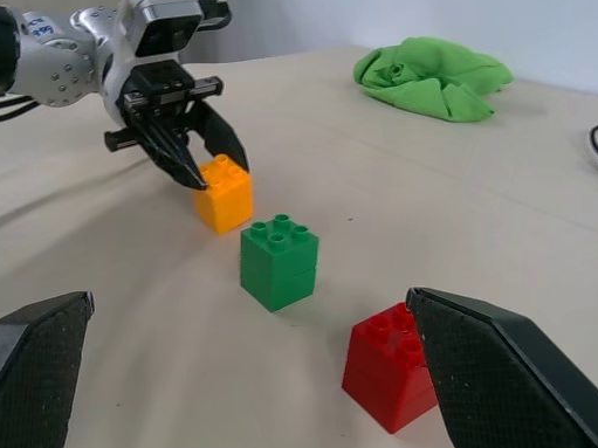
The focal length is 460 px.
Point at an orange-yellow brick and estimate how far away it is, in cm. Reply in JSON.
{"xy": [222, 205], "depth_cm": 30.8}
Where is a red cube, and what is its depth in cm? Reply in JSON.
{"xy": [386, 374], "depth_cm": 17.9}
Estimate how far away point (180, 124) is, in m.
0.35
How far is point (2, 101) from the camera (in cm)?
40.1
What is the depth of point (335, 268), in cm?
28.6
